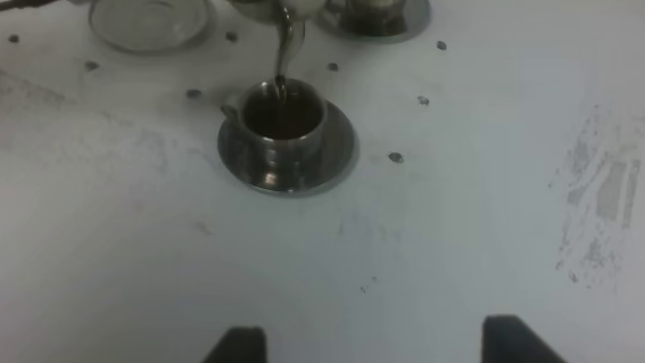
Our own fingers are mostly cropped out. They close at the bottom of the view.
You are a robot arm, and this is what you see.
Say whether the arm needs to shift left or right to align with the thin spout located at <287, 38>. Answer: Left
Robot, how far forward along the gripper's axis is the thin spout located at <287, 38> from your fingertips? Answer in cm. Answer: 32.8 cm
